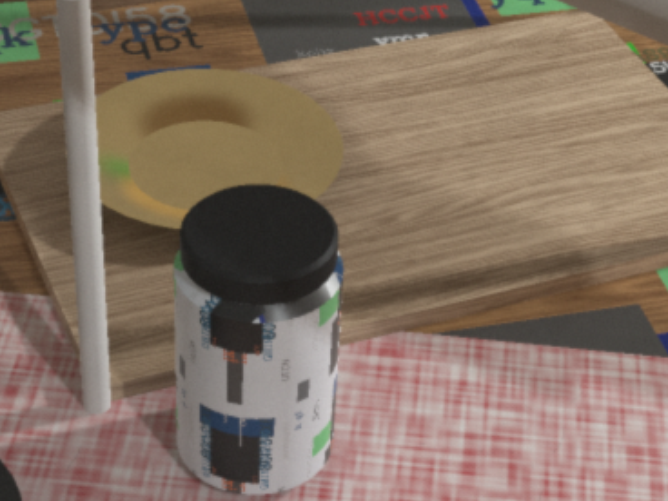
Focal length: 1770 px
* **the plate near (x=207, y=140) depth:** 94.7 cm
* **line length the jar near (x=256, y=338) to the plate near (x=207, y=140):** 26.2 cm
* **the spot at (x=240, y=175) camera distance:** 92.5 cm
* **farther from viewpoint the jar near (x=256, y=338) vs the spot at (x=549, y=64):** the spot at (x=549, y=64)
* **closer to camera (the spot at (x=240, y=316) vs the spot at (x=287, y=0)):** the spot at (x=240, y=316)
